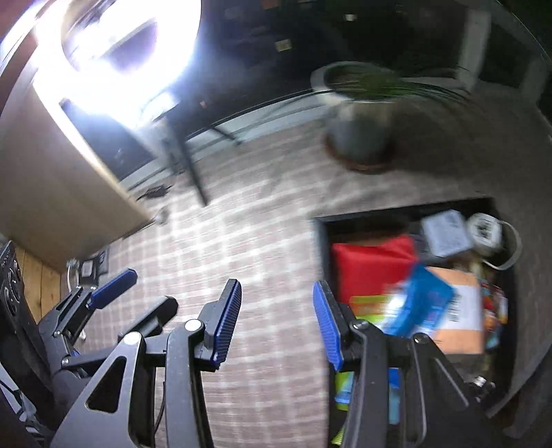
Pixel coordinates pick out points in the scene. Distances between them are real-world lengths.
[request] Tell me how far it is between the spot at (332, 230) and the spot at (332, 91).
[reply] 19.7 cm.
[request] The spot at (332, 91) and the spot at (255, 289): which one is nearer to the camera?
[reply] The spot at (332, 91).
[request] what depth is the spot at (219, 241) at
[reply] 35.6 cm.
